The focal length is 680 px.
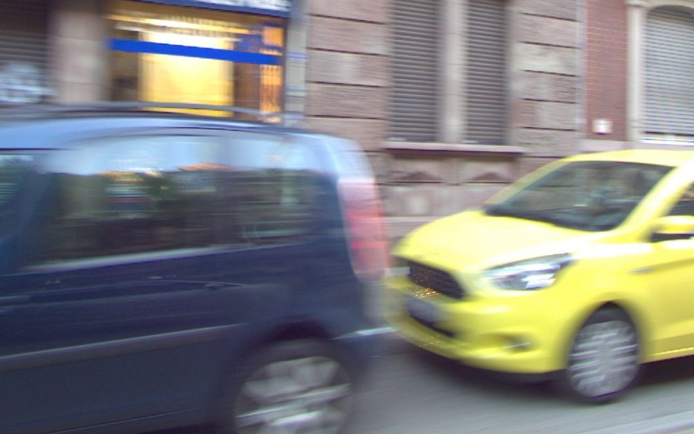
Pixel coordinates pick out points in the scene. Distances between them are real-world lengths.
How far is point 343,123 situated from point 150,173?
356 centimetres

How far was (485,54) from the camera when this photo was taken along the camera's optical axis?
8.72 m

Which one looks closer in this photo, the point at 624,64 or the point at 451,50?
the point at 451,50

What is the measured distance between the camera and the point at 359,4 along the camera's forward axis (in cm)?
749

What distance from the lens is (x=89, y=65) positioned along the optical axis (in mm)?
6363

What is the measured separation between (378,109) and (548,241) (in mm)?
3749

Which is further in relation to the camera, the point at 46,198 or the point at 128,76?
the point at 128,76

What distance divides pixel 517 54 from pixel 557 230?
15.6ft

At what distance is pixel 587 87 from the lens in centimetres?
946

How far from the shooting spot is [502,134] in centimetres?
881

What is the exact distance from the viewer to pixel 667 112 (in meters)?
10.6

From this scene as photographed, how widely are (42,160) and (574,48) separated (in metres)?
7.91

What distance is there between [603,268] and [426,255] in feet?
3.49

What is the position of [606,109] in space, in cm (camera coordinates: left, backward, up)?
(-364, -965, 146)

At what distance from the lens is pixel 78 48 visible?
632cm

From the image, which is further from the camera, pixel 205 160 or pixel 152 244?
pixel 152 244

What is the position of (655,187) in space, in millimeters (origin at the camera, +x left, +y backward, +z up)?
(-2054, -4655, 199)

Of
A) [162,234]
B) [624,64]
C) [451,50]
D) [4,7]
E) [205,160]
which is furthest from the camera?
[624,64]

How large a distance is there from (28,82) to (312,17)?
2953 millimetres

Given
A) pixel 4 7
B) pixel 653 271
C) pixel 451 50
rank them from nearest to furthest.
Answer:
pixel 653 271
pixel 4 7
pixel 451 50

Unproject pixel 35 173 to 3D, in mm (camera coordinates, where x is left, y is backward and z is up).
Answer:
(1302, -2803, 172)

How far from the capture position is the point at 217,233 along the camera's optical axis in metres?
3.18

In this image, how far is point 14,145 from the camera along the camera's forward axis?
2826mm
